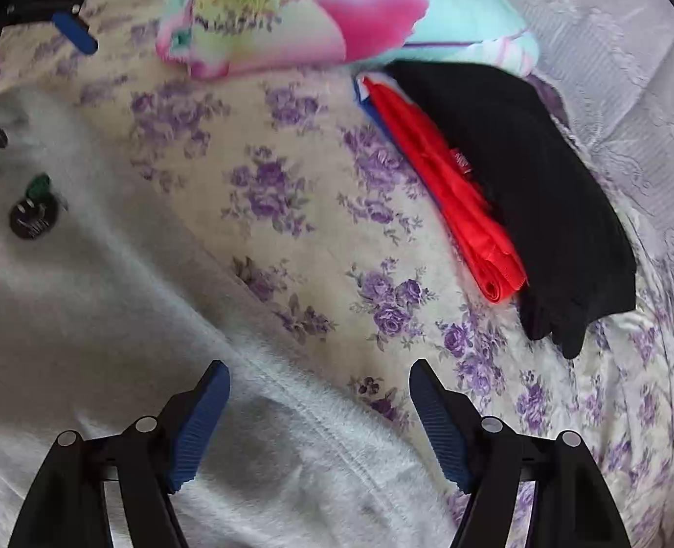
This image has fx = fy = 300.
Any idea how far point x=333, y=80 is from the pants at x=75, y=306? Answer: roughly 0.256 m
how much deeper in the frame is point x=435, y=208 than the pants at x=75, y=306 Answer: roughly 0.100 m
Can you tell how far point x=565, y=292 is from the camera? Answer: roughly 0.179 m
I'd like the distance from the camera to point x=232, y=170. Answer: roughly 0.175 m
Estimate how far from the lens point x=318, y=316 is. Answer: roughly 0.165 m
How far from the camera would you say point x=230, y=319 is? Answer: roughly 0.139 m
